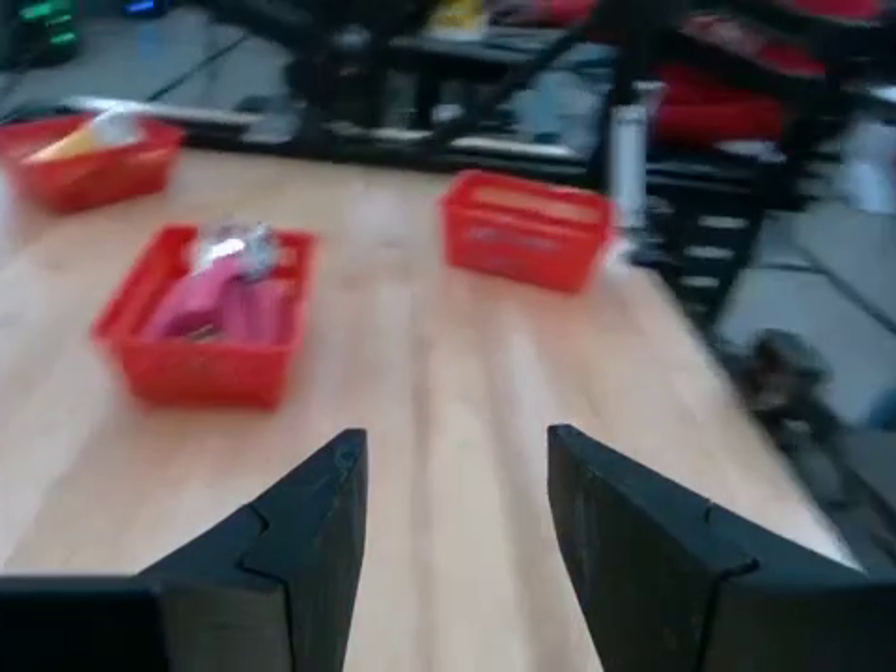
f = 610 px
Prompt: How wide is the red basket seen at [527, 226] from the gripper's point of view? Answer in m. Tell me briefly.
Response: 0.143 m

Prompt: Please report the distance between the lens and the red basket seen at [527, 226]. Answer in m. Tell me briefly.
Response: Approximately 0.524 m.

